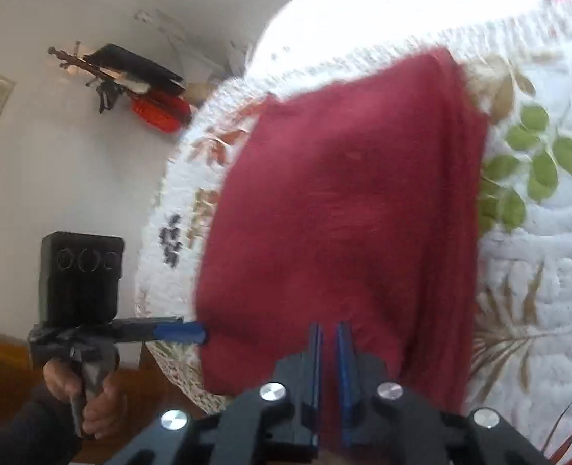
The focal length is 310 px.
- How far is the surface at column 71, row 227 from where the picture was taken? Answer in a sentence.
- It's 2.04 m away.
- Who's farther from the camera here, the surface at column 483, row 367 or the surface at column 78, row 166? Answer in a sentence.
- The surface at column 78, row 166 lies farther out.
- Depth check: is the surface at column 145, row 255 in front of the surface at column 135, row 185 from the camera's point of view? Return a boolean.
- True
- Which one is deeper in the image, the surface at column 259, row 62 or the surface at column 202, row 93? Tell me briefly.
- The surface at column 202, row 93.
